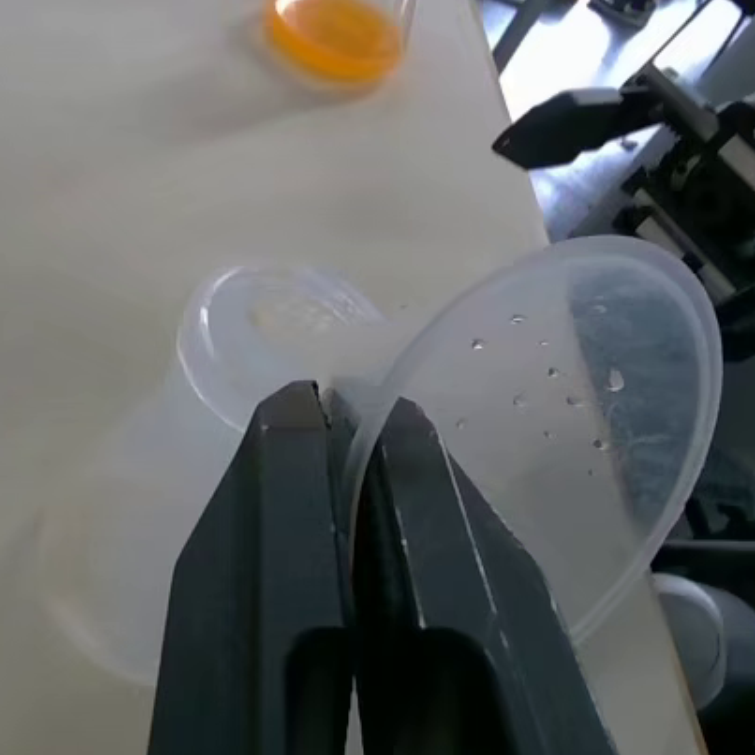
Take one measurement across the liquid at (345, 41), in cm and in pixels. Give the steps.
Physical span ≈ 8.7 cm
Endpoints: (270, 0), (393, 68)
Span in the image = √((393 − 270)² + (68 − 0)²) = 141 px
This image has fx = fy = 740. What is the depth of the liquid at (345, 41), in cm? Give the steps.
Depth = focal length × physical span / span in the image = 740 × 8.7 / 141 = 45.7 cm
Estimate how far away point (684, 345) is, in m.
0.12
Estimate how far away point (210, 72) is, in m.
0.41
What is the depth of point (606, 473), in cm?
13.3
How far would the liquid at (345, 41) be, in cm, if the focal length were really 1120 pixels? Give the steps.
Depth = focal length × physical span / span in the image = 1120 × 8.7 / 141 = 69.1 cm
